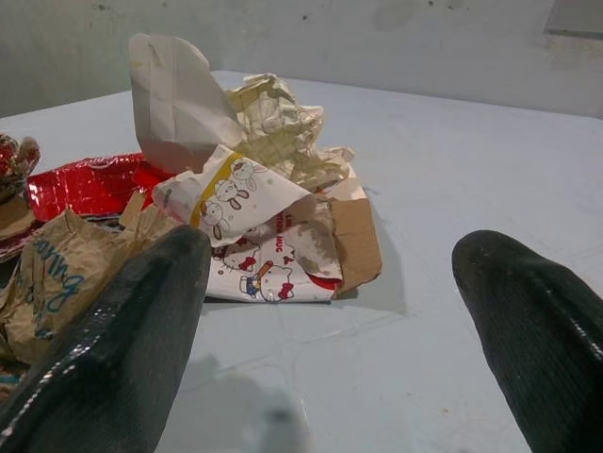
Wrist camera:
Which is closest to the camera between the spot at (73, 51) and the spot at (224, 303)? spot at (224, 303)
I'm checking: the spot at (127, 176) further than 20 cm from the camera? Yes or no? yes
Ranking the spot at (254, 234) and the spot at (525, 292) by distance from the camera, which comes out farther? spot at (254, 234)
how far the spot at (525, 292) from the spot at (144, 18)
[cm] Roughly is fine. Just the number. 107
